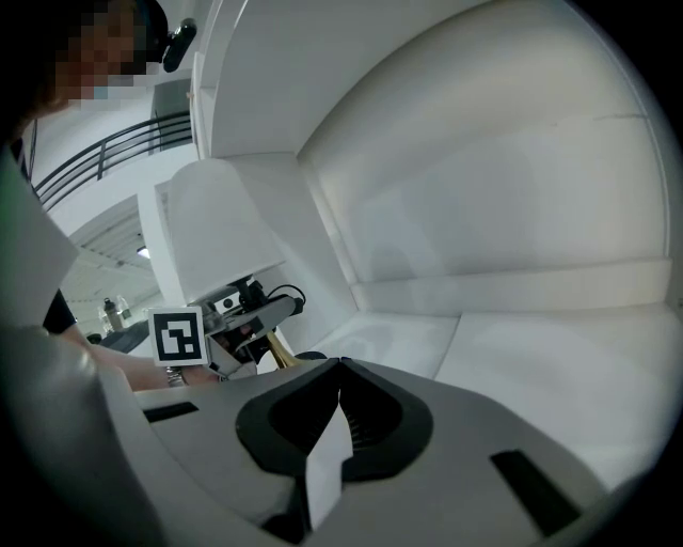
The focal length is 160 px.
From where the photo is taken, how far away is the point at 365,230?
1.252 feet

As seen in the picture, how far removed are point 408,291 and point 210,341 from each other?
355 millimetres

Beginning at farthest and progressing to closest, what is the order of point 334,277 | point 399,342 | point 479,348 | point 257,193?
point 334,277 > point 257,193 > point 399,342 > point 479,348

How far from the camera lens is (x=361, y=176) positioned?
0.325 meters

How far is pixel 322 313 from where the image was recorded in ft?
1.300

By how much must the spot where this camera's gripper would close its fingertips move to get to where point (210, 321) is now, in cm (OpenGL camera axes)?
(-14.7, -0.1, -4.7)

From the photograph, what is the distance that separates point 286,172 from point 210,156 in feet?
0.616

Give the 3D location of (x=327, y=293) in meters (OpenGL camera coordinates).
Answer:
(-0.040, -0.047, -0.411)

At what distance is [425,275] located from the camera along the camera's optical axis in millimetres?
311

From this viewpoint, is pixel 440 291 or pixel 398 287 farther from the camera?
pixel 398 287

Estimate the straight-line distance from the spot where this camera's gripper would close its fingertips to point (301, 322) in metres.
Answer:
0.273

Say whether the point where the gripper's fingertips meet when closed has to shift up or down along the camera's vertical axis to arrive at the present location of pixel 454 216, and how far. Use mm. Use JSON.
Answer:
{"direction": "up", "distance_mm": 150}

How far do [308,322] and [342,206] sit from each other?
0.304 m

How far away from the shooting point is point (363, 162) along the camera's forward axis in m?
0.306

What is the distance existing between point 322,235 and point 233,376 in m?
0.359

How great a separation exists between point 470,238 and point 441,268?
0.256 feet

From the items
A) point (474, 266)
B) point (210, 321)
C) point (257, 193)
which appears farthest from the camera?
point (257, 193)

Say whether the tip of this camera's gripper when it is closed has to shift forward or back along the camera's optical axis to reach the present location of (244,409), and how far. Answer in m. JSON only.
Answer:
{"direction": "back", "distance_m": 0.060}

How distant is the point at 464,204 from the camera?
208 mm

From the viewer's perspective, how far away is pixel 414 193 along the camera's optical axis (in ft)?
0.860

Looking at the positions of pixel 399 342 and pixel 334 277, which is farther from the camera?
pixel 334 277

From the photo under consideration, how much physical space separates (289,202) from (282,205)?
2.3cm

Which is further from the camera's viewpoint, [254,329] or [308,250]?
[308,250]

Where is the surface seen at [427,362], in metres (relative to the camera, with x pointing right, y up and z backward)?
(0.127, -0.132, -0.209)

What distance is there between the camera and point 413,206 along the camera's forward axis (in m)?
0.274

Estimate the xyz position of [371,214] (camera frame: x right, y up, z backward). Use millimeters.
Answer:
(67, 138, -349)

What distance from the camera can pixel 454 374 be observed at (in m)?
0.165
